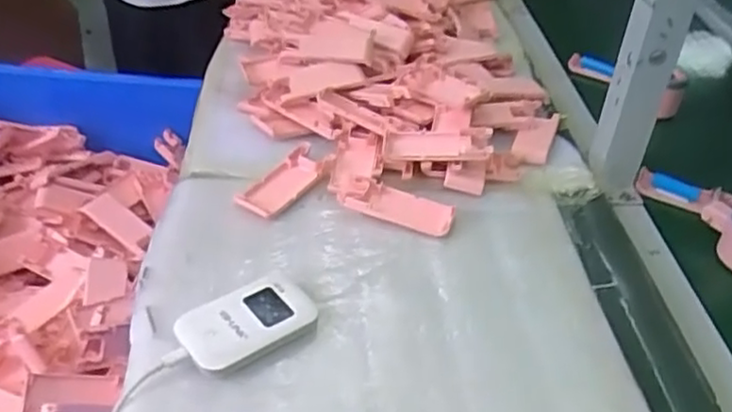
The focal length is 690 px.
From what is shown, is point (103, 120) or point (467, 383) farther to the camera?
point (103, 120)

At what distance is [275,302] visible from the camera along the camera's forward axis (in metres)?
0.521

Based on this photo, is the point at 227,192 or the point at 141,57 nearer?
the point at 227,192

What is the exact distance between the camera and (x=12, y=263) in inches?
32.03

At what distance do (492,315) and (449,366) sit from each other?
64mm

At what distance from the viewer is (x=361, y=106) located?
735 mm

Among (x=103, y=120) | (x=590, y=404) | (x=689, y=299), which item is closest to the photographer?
(x=590, y=404)

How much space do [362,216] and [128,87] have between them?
1.392 ft

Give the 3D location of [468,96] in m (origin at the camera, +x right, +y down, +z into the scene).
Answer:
(0.105, -0.112, 0.704)

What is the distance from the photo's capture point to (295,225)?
0.612 meters

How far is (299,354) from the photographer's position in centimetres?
49.5

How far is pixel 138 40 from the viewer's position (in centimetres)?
106.7

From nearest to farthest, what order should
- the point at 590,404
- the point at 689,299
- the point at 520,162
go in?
the point at 590,404 → the point at 689,299 → the point at 520,162

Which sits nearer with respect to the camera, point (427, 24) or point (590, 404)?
point (590, 404)

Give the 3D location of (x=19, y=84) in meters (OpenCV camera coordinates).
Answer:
(-0.439, -0.154, 0.900)

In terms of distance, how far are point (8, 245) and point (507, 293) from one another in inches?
23.05

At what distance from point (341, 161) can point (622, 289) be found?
0.942 ft

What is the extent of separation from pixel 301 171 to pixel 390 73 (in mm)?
181

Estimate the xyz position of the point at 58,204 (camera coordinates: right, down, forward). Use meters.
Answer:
(-0.371, -0.002, 0.853)

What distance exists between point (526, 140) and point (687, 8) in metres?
0.200

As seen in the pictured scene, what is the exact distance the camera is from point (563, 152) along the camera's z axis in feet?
2.366

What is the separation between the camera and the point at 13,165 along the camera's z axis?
883 millimetres

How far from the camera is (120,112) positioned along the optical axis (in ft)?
2.951
